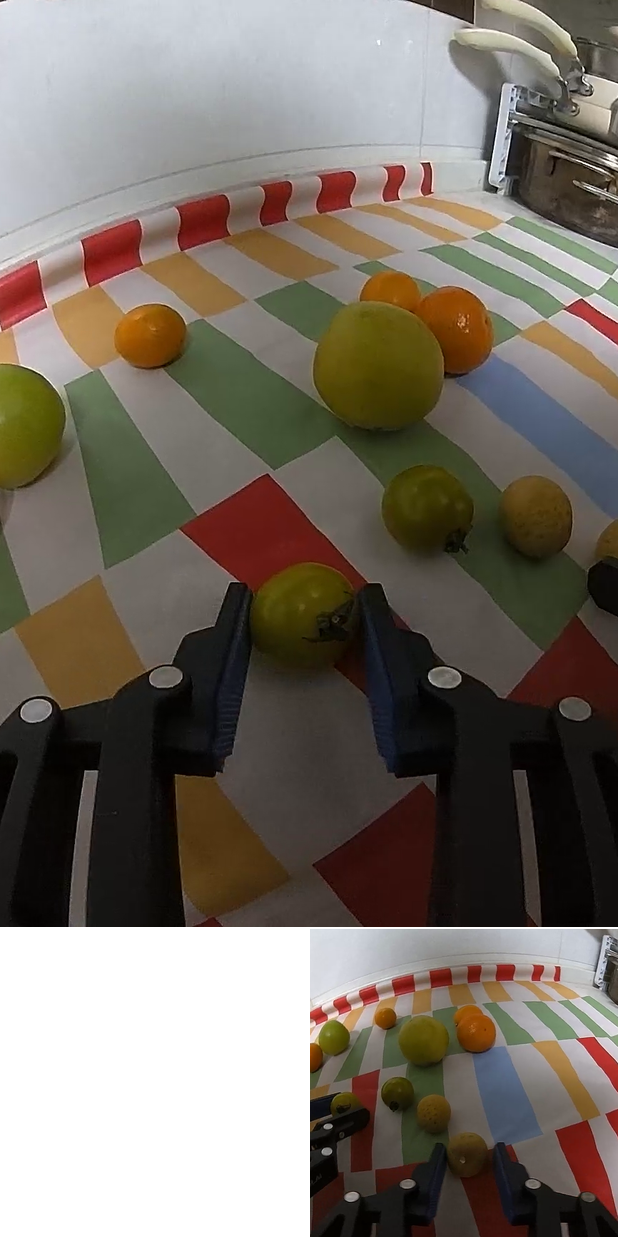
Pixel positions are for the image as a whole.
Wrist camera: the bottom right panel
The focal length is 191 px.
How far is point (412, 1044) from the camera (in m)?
0.16
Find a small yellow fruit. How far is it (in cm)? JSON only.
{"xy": [468, 1155], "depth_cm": 10.9}
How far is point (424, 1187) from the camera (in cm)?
7.9
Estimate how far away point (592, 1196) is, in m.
0.06
